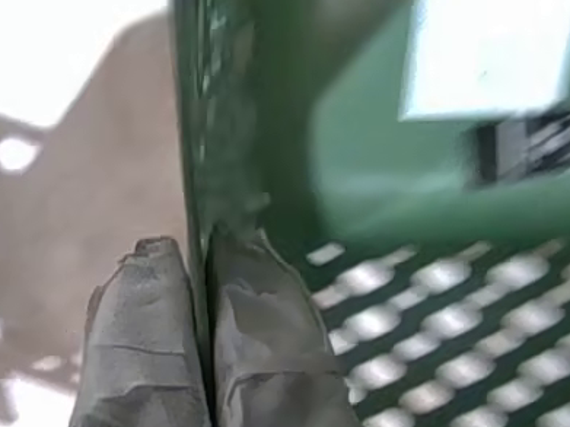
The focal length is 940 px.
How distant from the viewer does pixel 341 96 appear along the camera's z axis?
428 millimetres

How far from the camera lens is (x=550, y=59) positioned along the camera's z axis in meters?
0.419

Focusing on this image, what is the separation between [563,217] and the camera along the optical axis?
44.0 cm

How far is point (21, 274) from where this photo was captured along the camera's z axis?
0.540m

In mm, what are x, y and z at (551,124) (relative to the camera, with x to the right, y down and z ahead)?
(109, -37, 432)

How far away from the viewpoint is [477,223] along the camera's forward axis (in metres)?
0.441

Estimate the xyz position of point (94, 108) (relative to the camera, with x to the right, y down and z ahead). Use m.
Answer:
(-0.100, -0.054, 0.481)

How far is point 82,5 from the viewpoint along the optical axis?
44.9 cm

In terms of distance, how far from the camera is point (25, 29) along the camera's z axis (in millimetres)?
454

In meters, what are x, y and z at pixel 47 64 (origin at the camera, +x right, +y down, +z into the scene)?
(-0.120, -0.074, 0.465)

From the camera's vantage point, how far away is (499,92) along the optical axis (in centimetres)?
42.6

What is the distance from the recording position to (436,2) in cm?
40.7
